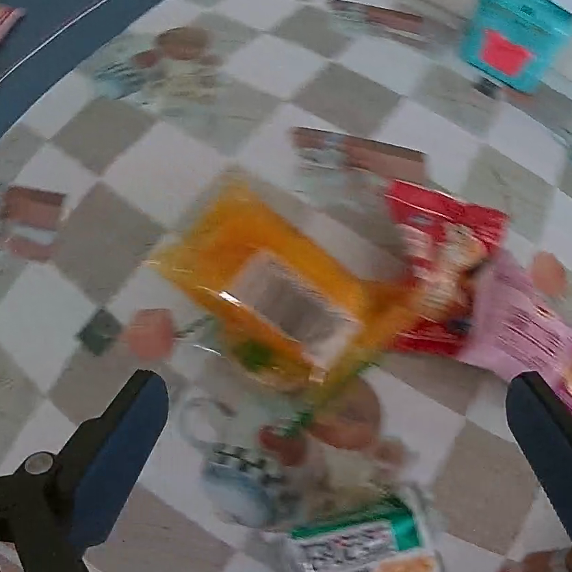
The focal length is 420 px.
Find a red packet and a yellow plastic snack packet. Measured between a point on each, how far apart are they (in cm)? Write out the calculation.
Red packet: pixel (447, 235), depth ≈ 20.6 cm
Yellow plastic snack packet: pixel (300, 319), depth ≈ 15.9 cm
Gap across the image ≈ 7.8 cm
Depth gap = 20.6 - 15.9 = 4.7 cm
Straight-line distance = √(gap across the image² + depth gap²) = √(7.8² + 4.7²) = 9.1 cm
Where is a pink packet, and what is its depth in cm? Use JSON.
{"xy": [516, 334], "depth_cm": 18.3}
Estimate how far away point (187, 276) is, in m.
0.169
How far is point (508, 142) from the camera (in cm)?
29.1
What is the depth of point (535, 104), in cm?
31.6
